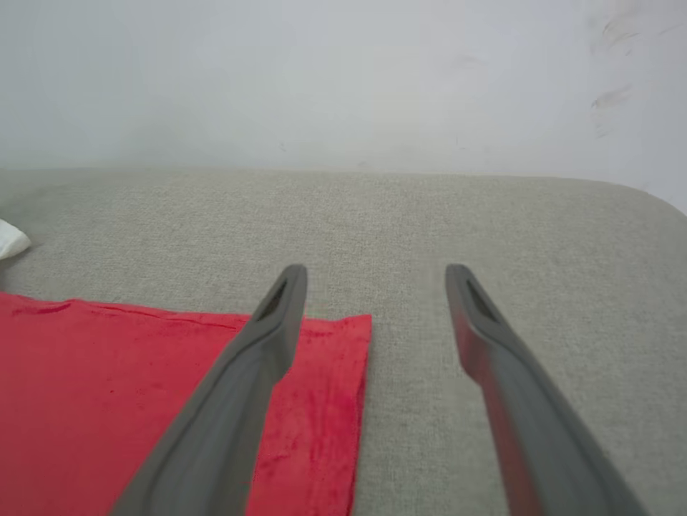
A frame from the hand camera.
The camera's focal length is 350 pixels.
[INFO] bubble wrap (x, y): Not in view
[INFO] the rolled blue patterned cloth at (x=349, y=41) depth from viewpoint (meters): Not in view
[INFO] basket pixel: No basket in view
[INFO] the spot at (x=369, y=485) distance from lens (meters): 0.16
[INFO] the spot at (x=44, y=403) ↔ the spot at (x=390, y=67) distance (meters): 0.49
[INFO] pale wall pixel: (x=346, y=71)
